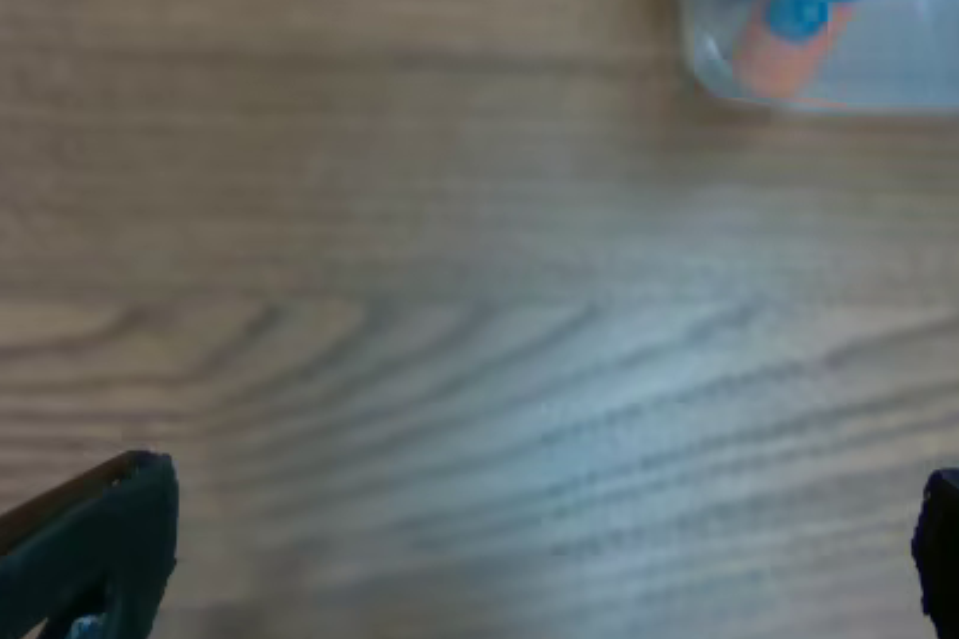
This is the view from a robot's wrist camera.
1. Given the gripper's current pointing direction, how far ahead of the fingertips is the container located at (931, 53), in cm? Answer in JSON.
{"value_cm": 20.9}
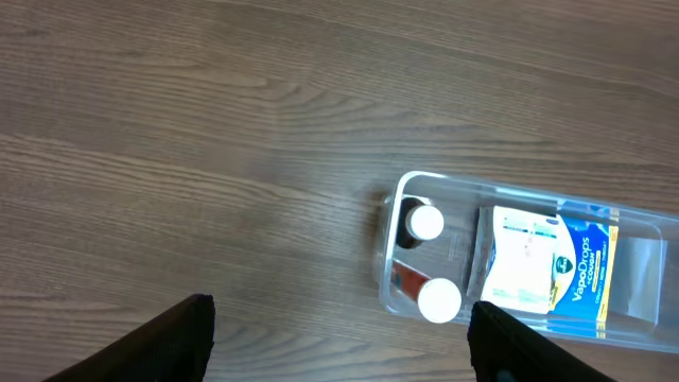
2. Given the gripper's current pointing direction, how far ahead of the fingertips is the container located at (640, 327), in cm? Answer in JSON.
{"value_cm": 20.0}
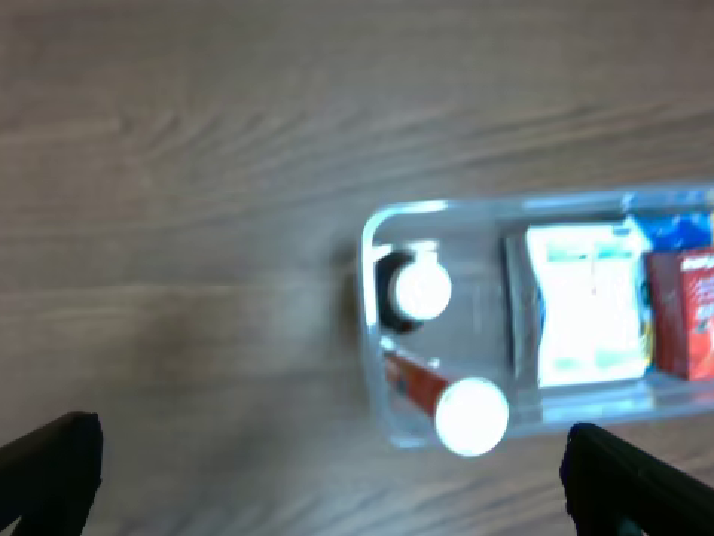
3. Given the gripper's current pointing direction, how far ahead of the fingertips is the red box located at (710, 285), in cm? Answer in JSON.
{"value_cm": 20.6}
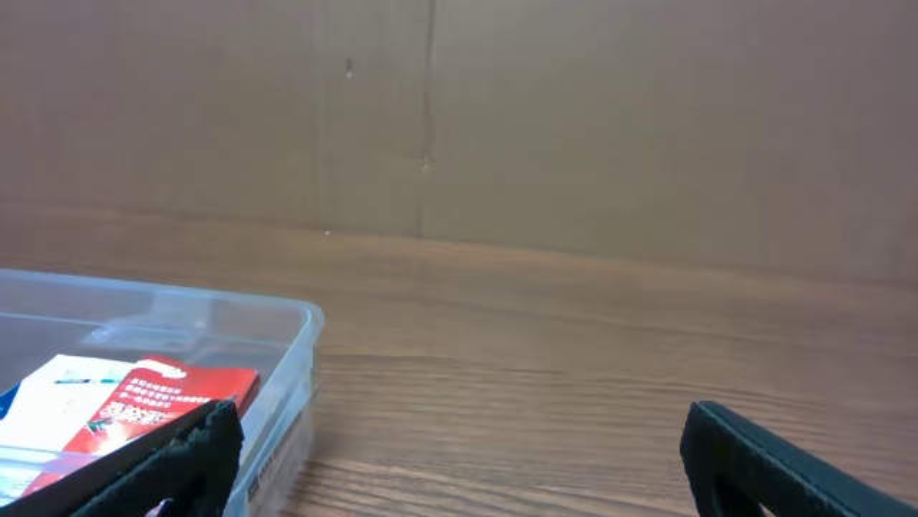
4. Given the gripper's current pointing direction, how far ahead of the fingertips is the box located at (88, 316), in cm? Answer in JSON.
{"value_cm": 19.7}
